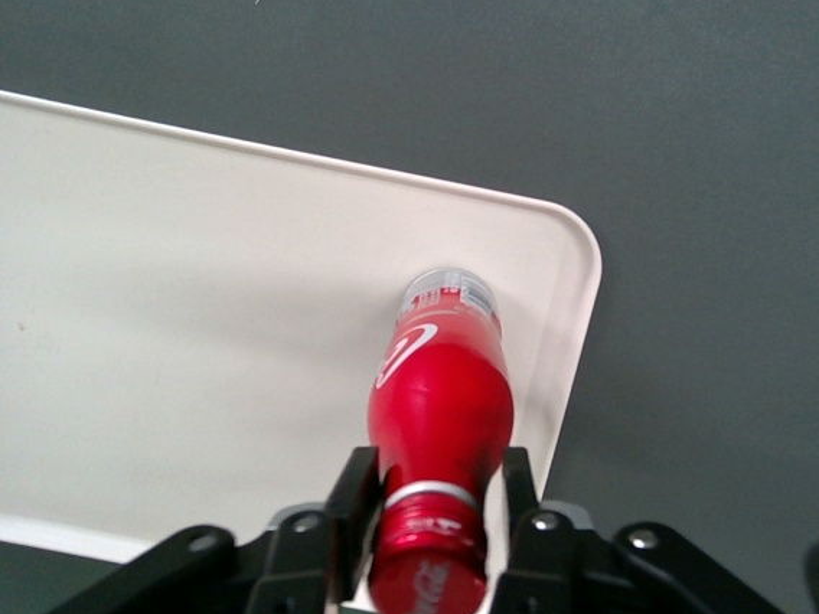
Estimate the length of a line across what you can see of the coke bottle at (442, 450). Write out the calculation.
Physical size: about 3.2 cm
Opposite edges: (377, 450), (503, 450)
Apparent size = 503 - 377 = 126 px
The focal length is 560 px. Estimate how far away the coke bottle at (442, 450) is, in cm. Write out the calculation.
Distance = focal length * physical size / apparent size = 560 * 3.2 / 126 = 14.2 cm
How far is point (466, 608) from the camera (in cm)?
11.1
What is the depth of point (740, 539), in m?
0.323
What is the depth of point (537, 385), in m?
0.301
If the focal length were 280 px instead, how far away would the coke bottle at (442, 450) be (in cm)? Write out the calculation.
Distance = focal length * physical size / apparent size = 280 * 3.2 / 126 = 7.1 cm
